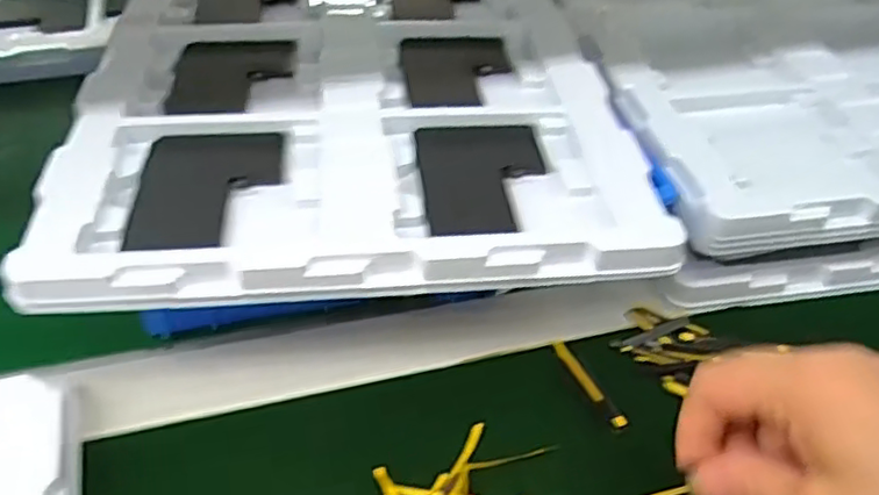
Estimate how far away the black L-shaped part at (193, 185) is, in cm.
33.3
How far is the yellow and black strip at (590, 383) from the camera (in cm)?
34.0
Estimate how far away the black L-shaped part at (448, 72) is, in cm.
42.3
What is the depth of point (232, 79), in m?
0.40
